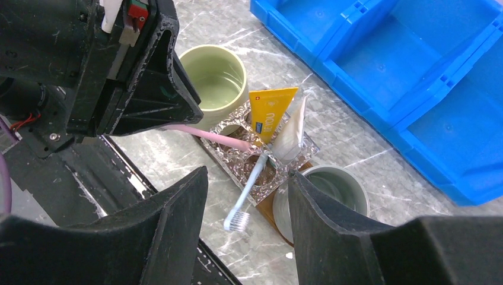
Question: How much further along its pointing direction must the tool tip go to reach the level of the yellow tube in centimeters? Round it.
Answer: 11 centimeters forward.

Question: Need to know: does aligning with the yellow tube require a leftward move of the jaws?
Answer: No.

